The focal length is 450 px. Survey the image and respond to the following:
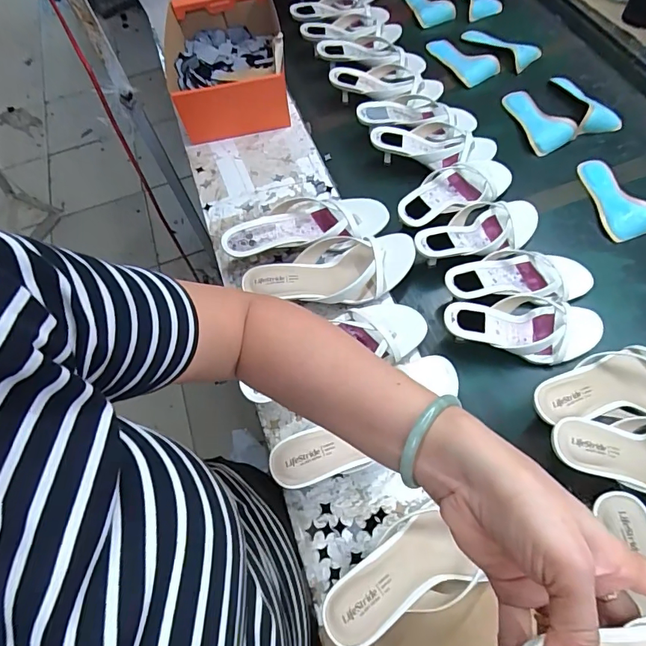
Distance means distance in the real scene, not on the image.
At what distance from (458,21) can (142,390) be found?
1.185 m

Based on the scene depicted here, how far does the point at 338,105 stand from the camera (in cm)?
90.6

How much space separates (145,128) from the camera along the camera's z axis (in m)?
1.027

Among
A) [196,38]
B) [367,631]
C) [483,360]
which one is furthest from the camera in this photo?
[196,38]

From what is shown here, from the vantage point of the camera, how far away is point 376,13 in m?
1.037

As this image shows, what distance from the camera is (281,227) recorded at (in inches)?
26.72

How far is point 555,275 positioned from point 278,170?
48.9 centimetres

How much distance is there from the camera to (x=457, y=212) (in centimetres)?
70.0

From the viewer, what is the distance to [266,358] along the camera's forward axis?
33.7 centimetres

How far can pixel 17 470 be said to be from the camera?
0.604 feet

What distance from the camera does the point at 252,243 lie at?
2.154ft

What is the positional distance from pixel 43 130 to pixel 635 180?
2.477m

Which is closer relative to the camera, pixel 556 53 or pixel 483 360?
pixel 483 360

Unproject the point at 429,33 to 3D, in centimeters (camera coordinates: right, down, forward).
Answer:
(25.7, -70.1, 104.6)

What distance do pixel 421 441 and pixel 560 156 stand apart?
77.2 cm

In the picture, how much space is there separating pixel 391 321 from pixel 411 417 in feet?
1.175

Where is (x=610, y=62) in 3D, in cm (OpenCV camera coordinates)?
(62.2, -56.3, 94.0)

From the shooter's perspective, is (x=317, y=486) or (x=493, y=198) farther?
(x=493, y=198)

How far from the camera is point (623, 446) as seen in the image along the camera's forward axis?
518mm

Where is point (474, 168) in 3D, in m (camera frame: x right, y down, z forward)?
(0.262, -0.268, 0.759)

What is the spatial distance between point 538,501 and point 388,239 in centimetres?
51.1

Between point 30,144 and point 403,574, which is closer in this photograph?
point 403,574

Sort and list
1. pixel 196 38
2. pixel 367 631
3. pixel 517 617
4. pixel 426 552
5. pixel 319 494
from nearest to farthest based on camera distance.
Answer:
pixel 517 617 → pixel 367 631 → pixel 426 552 → pixel 319 494 → pixel 196 38
